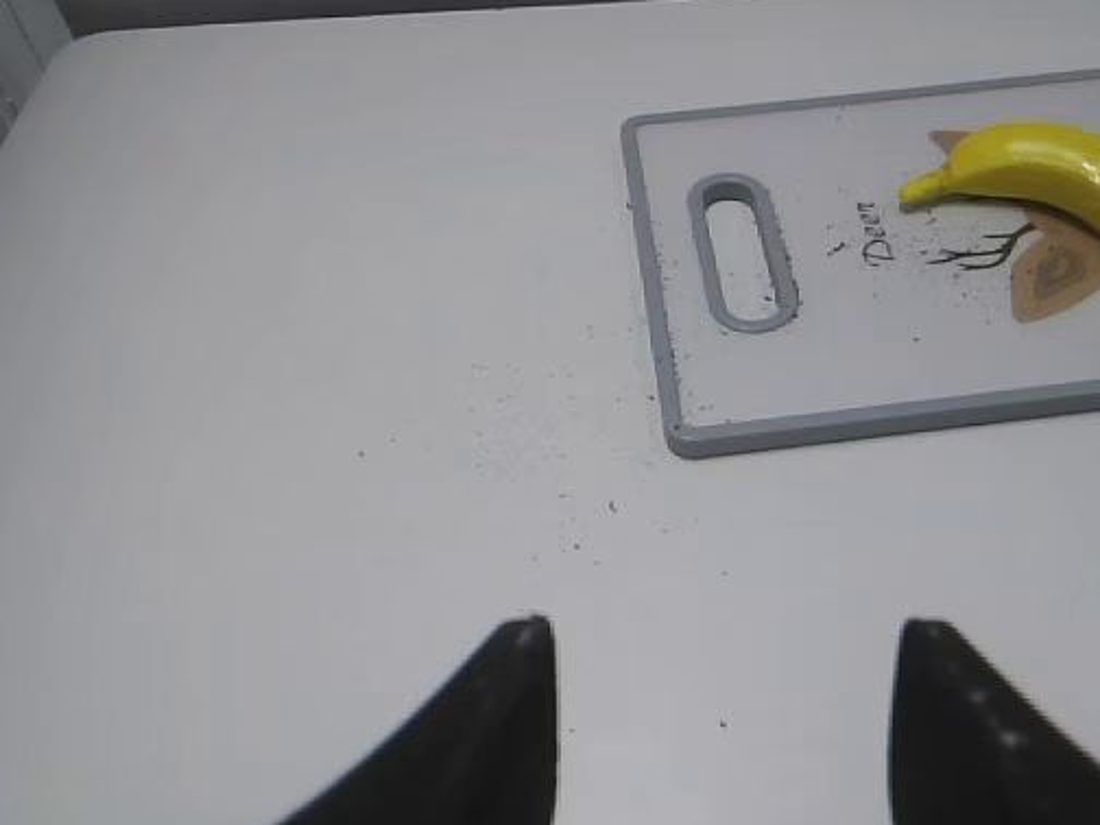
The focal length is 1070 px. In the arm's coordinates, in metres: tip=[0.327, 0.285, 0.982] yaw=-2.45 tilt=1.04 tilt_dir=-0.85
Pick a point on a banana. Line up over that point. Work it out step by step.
Banana: at (1079, 173)
Going straight down, the gripper lands: below the image
Error right in the image ~ 0.154 m
Error up in the image ~ 0.337 m
Image right, in the arm's axes = (cos(yaw), sin(yaw)) = (cos(-2.45), sin(-2.45)) = (-0.770, -0.638)
Image up, in the arm's axes = (-sin(yaw), cos(yaw)) = (0.638, -0.770)
Move = error right * image right + error up * image up = 0.154 * (-0.770, -0.638) + 0.337 * (0.638, -0.770) = (0.096, -0.358) m
Target = tip + move = (0.327, 0.285) + (0.096, -0.358) = (0.423, -0.073) m
Length of the move = sqrt(0.096**2 + (-0.358)**2) = 0.371 m
Lined up before moving (within 0.02 m)? 0.371 >= 0.02, so no
